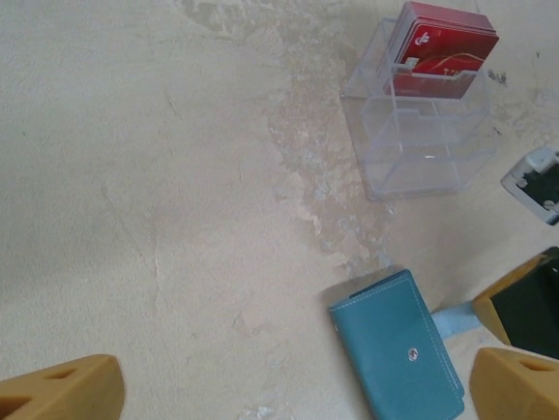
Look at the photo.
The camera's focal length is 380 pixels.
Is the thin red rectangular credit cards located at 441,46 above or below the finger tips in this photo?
above
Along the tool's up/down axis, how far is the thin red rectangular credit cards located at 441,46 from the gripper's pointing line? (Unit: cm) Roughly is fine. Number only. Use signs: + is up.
+7
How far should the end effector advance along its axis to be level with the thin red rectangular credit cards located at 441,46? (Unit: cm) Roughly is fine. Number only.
24
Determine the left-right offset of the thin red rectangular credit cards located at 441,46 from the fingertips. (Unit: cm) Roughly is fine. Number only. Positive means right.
+11
